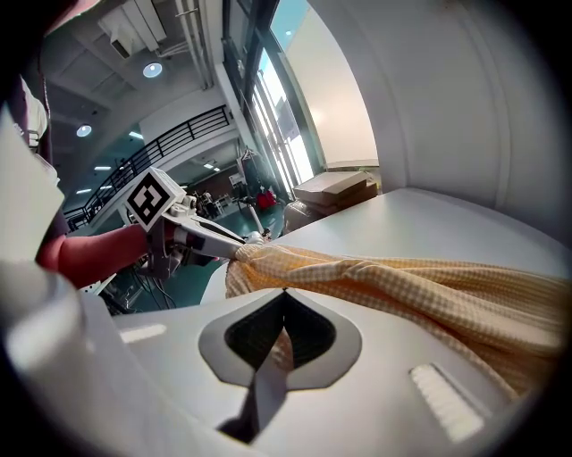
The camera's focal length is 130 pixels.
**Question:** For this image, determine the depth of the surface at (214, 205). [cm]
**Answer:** approx. 377.2 cm

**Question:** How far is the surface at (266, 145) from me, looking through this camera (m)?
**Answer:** approx. 2.562 m

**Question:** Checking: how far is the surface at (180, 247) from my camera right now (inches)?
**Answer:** approx. 6.7 in

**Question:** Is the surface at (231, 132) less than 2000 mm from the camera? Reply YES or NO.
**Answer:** NO

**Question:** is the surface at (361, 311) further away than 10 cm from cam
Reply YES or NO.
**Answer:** NO

